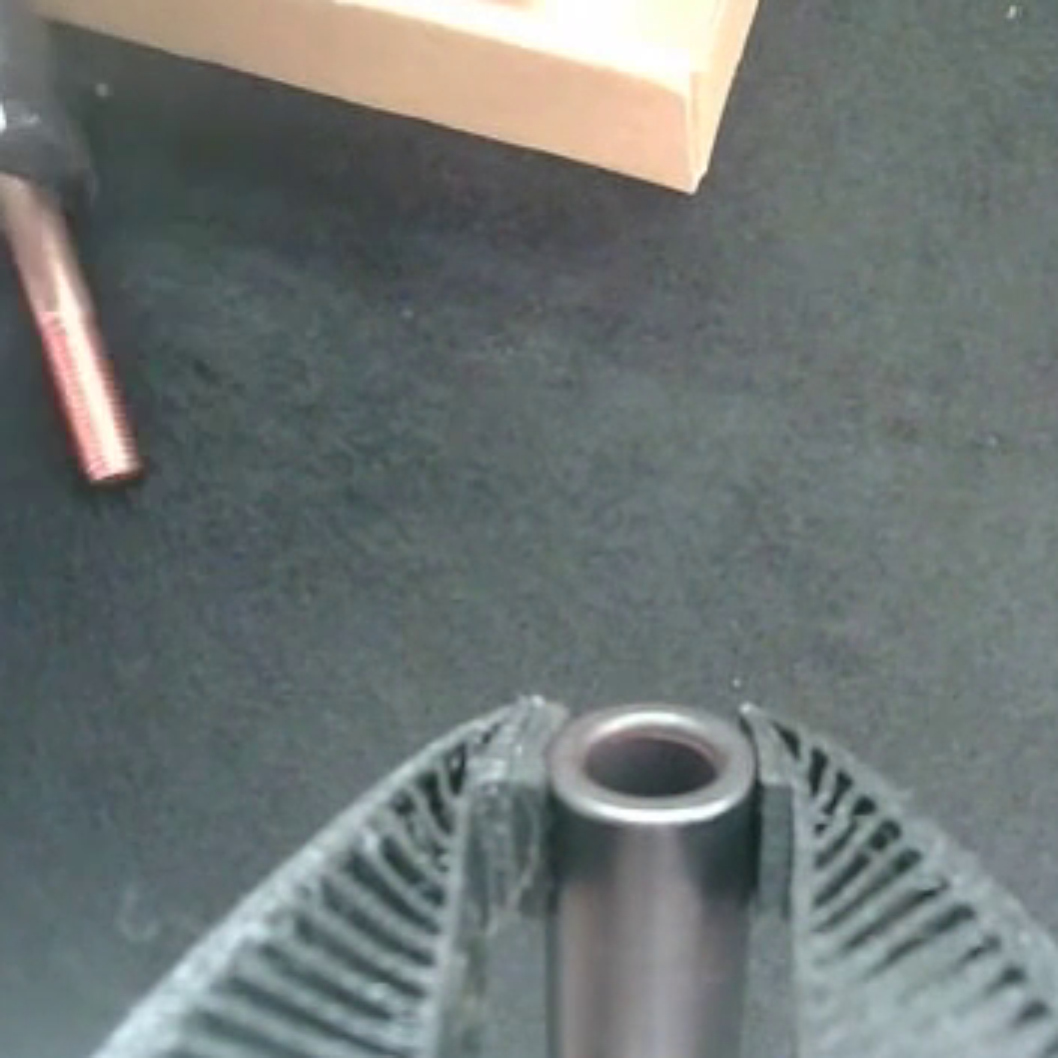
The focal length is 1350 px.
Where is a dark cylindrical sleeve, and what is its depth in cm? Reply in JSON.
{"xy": [639, 942], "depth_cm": 12.1}
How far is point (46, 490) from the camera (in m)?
0.241
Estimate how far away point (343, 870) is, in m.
0.105
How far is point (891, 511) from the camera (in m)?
0.240
